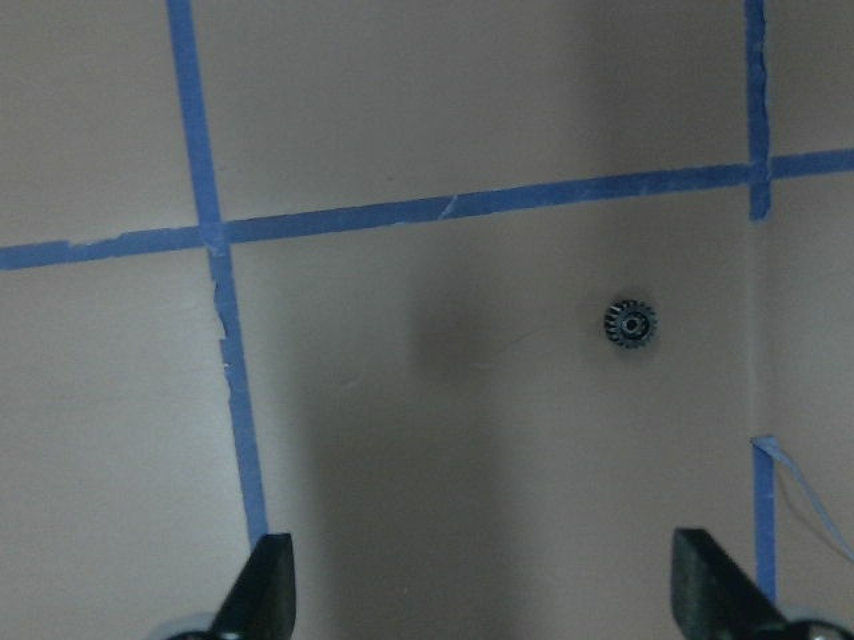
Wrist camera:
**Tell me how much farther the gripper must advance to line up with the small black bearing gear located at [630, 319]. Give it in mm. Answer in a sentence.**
The fingertips would draw level with the small black bearing gear located at [630, 319] after a forward move of 126 mm.

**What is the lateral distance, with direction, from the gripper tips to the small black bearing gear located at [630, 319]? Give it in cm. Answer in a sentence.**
The left/right displacement of the small black bearing gear located at [630, 319] relative to the tool tip is 7.7 cm to the right.

